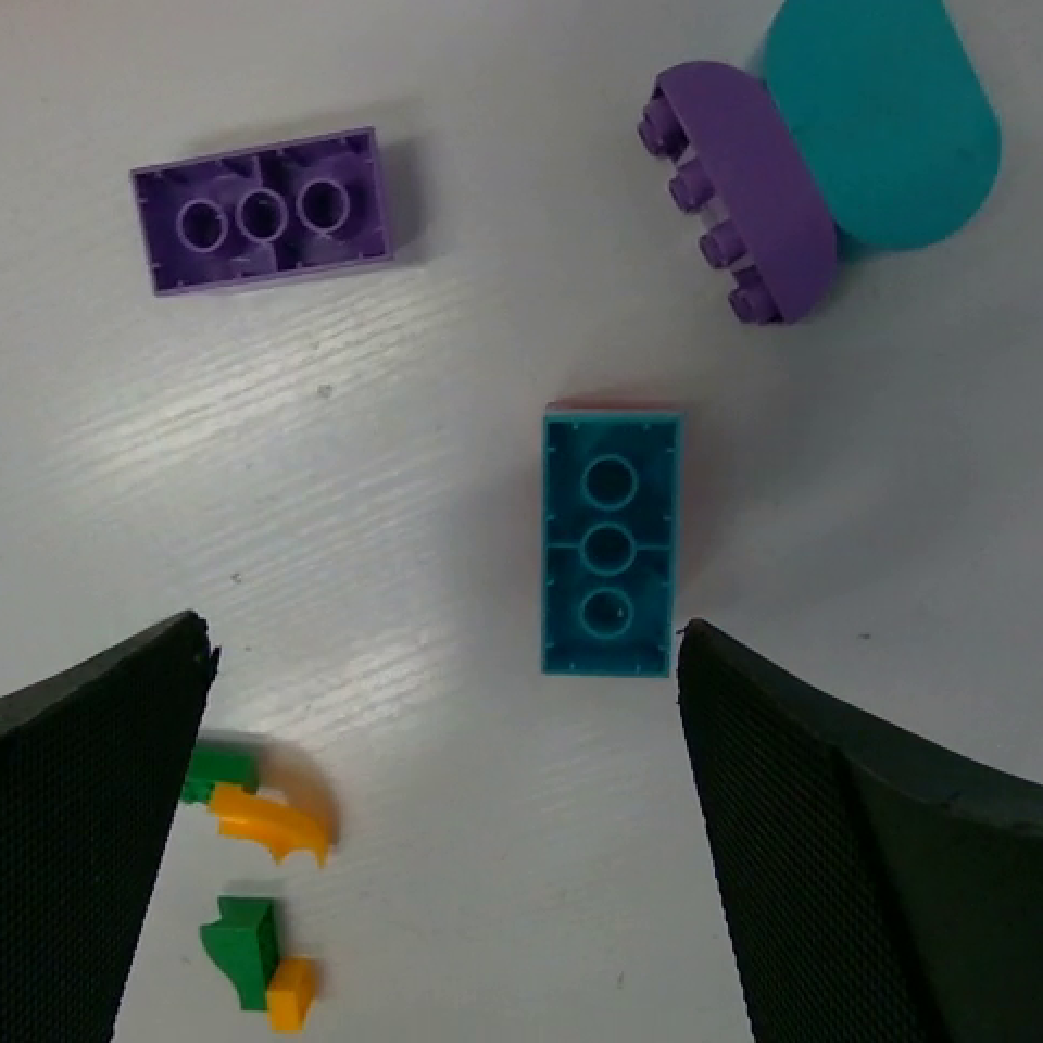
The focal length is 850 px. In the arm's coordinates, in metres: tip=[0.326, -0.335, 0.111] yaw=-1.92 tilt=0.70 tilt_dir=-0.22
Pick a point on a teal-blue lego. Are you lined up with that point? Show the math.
Teal-blue lego: pixel (609, 461)
Spot straight below the gripper: (491, 524)
Error right in the picture ~ 0.031 m
Error up in the picture ~ 0.024 m
Picture right, in the arm's axes = (cos(yaw), sin(yaw)) = (cos(-1.92), sin(-1.92)) = (-0.342, -0.940)
Picture up, in the arm's axes = (-sin(yaw), cos(yaw)) = (0.940, -0.342)
Move = error right * picture right + error up * picture up = 0.031 * (-0.342, -0.940) + 0.024 * (0.940, -0.342) = (0.012, -0.037) m
Target = tip + move = (0.326, -0.335) + (0.012, -0.037) = (0.338, -0.372) m
Length of the move = sqrt(0.012**2 + (-0.037)**2) = 0.039 m
Lined up (within 0.02 m)? 0.039 >= 0.02, so no
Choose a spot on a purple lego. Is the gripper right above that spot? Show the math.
Purple lego: pixel (294, 207)
Spot straight below the gripper: (491, 524)
Error right in the picture ~ -0.050 m
Error up in the picture ~ 0.085 m
Picture right, in the arm's axes = (cos(yaw), sin(yaw)) = (cos(-1.92), sin(-1.92)) = (-0.342, -0.940)
Picture up, in the arm's axes = (-sin(yaw), cos(yaw)) = (0.940, -0.342)
Move = error right * picture right + error up * picture up = -0.050 * (-0.342, -0.940) + 0.085 * (0.940, -0.342) = (0.097, 0.018) m
Target = tip + move = (0.326, -0.335) + (0.097, 0.018) = (0.423, -0.317) m
Length of the move = sqrt(0.097**2 + 0.018**2) = 0.099 m
Lined up (within 0.02 m)? 0.099 >= 0.02, so no
